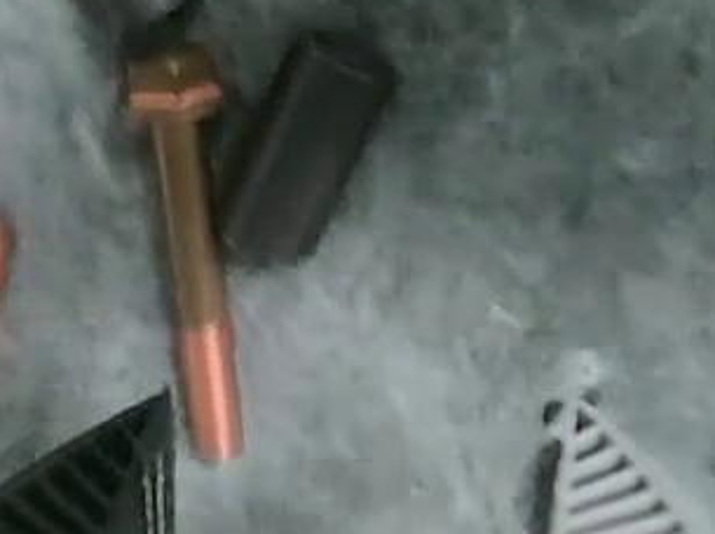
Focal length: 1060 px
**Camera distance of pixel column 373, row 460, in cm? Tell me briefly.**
Approximately 19.8cm.

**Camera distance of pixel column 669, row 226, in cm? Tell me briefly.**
Approximately 17.7cm.

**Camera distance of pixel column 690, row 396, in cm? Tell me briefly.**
Approximately 18.9cm.

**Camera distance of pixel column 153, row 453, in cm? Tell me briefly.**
Approximately 11.7cm.

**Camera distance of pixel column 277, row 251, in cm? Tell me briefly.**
Approximately 16.9cm.

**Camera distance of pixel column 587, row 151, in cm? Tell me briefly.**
Approximately 17.4cm.

